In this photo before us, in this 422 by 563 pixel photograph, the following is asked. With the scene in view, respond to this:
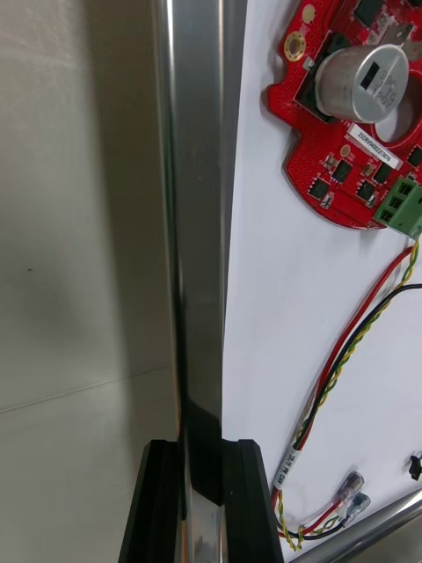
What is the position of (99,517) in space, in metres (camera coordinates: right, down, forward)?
(-0.043, 0.098, 0.143)

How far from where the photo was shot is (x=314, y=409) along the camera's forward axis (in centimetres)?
16.9

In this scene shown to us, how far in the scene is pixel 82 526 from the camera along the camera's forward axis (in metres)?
0.14

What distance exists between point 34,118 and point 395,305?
16.5cm

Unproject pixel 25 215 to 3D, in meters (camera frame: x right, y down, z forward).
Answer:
(-0.047, -0.017, 0.091)

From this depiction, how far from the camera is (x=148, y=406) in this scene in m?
0.13

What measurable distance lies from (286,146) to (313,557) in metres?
0.26

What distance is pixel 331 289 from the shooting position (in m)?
0.14

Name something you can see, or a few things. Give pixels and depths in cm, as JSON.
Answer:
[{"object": "board", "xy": [352, 113], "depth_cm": 9.9}]

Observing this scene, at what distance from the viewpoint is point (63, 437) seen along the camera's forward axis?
0.397ft

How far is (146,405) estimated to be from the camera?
5.14 inches

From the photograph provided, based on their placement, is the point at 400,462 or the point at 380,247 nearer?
the point at 380,247

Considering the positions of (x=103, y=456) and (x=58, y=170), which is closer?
(x=58, y=170)

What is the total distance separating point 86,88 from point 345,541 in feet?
0.97

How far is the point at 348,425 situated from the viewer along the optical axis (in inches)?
7.40

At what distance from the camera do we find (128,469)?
0.456 feet

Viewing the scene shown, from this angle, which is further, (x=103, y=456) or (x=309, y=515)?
(x=309, y=515)

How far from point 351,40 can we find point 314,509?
240 millimetres
